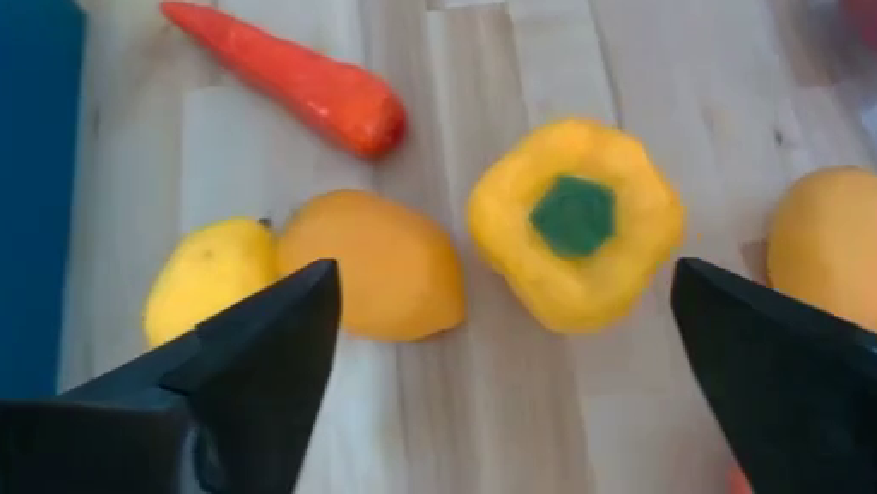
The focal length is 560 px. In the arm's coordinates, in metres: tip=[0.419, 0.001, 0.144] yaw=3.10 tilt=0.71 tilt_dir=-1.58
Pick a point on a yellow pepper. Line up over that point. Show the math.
Yellow pepper: at (574, 210)
Going straight down, the gripper lands at: (488, 350)
Gap right in the picture ~ 0.028 m
Gap up in the picture ~ 0.040 m
Picture right, in the arm's axes = (cos(yaw), sin(yaw)) = (cos(3.10), sin(3.10)) = (-0.999, 0.042)
Picture up, in the arm's axes = (-sin(yaw), cos(yaw)) = (-0.042, -0.999)
Move = gap right * picture right + gap up * picture up = 0.028 * (-0.999, 0.042) + 0.040 * (-0.042, -0.999) = (-0.030, -0.039) m
Target = tip + move = (0.419, 0.001) + (-0.030, -0.039) = (0.389, -0.038) m
Distance to move = sqrt((-0.030)**2 + (-0.039)**2) = 0.049 m
Lined up before moving (within 0.02 m)? 0.049 >= 0.02, so no
